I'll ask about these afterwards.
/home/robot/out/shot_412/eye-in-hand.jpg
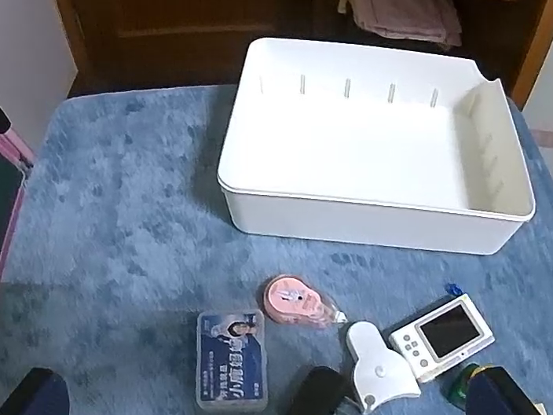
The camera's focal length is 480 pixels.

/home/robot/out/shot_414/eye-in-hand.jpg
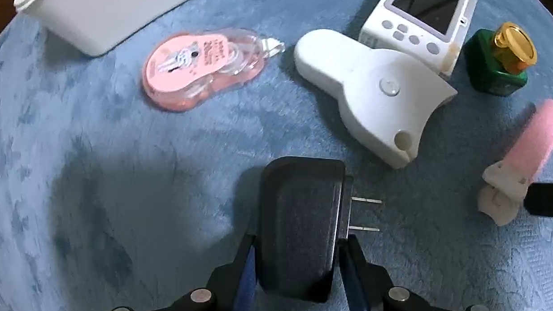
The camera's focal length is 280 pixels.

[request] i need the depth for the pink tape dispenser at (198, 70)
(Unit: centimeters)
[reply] It's about 12.6 centimeters away.
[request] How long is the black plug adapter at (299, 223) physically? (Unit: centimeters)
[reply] Looks like 5.4 centimeters.
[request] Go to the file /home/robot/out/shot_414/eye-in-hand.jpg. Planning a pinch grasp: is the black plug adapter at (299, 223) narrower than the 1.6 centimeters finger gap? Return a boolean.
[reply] false
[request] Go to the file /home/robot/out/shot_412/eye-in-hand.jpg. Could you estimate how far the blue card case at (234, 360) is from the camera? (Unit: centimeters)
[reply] Close to 38.8 centimeters.
